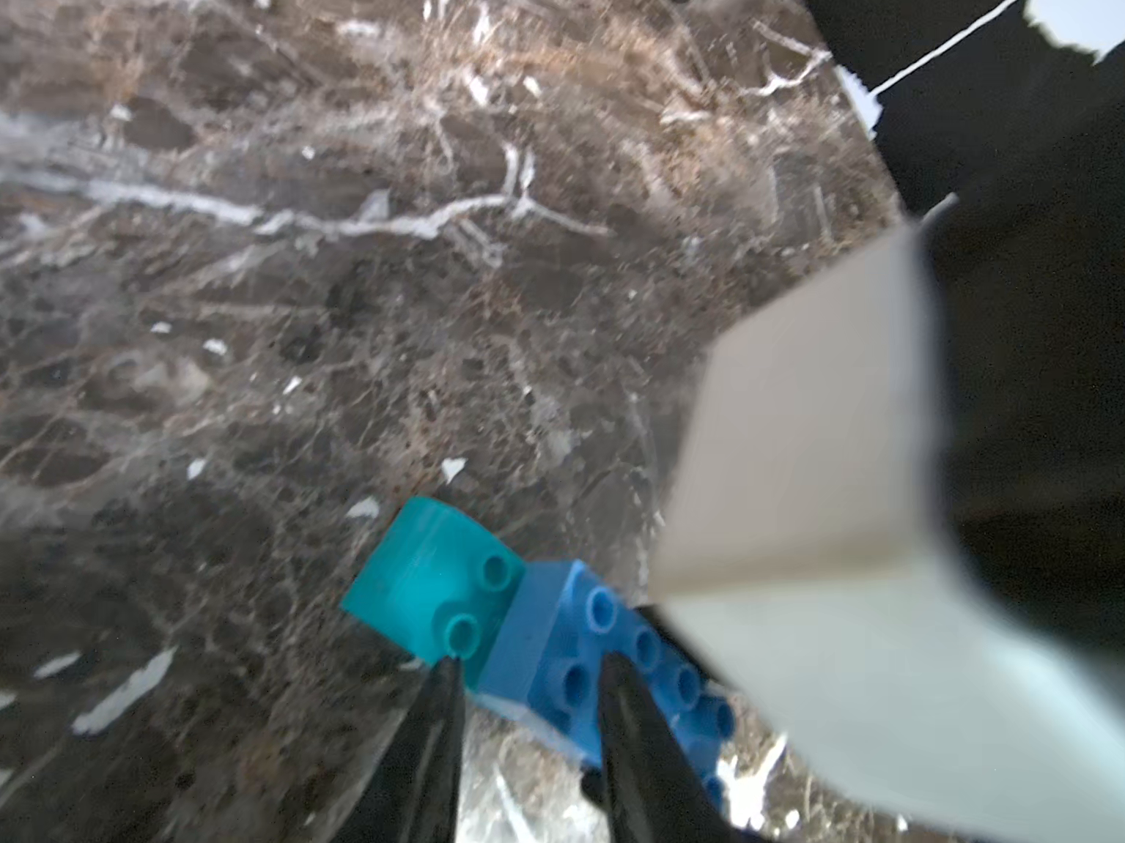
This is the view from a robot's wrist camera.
Edge to edge, the teal brick at (x=431, y=593) spans 3.7 cm.
distance from the blue brick at (x=568, y=623) to the teal brick at (x=431, y=593) is roughly 3.4 cm
From the lens, the blue brick at (x=568, y=623) is about 10.9 cm away.
